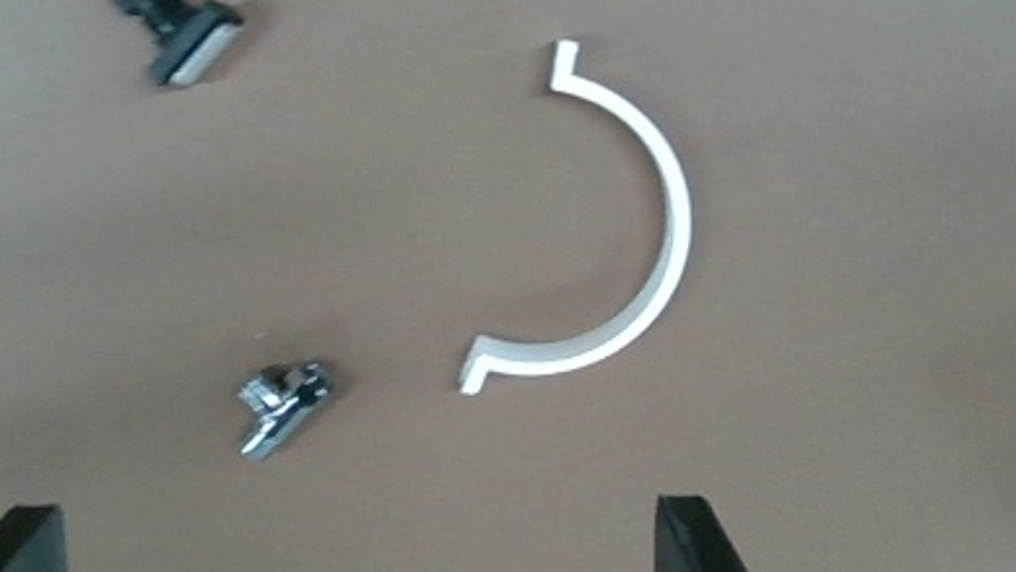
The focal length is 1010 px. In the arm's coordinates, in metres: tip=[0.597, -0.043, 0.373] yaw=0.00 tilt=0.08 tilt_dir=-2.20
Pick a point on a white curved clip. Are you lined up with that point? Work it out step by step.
White curved clip: pixel (492, 354)
Going straight down, the gripper lands at: (443, 153)
Error right in the picture ~ 0.024 m
Error up in the picture ~ -0.108 m
Picture right, in the arm's axes = (cos(yaw), sin(yaw)) = (cos(0.00), sin(0.00)) = (1.000, 0.000)
Picture up, in the arm's axes = (-sin(yaw), cos(yaw)) = (0.000, 1.000)
Move = error right * picture right + error up * picture up = 0.024 * (1.000, 0.000) + (-0.108) * (0.000, 1.000) = (0.024, -0.108) m
New position = tip + move = (0.597, -0.043) + (0.024, -0.108) = (0.621, -0.151) m
Length of the move = sqrt(0.024**2 + (-0.108)**2) = 0.111 m
Lined up (within 0.02 m)? 0.111 >= 0.02, so no
